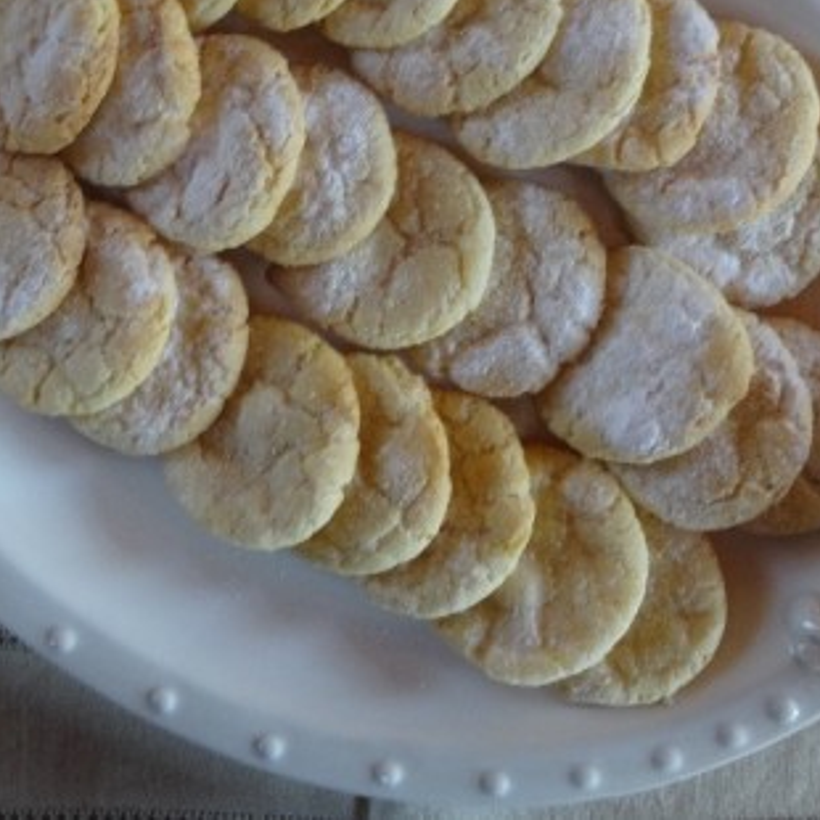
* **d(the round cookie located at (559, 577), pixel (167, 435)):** 5 in
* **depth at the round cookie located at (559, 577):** 24 in
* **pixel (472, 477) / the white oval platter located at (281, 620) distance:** 3 in
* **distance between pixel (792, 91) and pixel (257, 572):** 8 in
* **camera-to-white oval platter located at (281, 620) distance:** 24 in
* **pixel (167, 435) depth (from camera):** 24 in
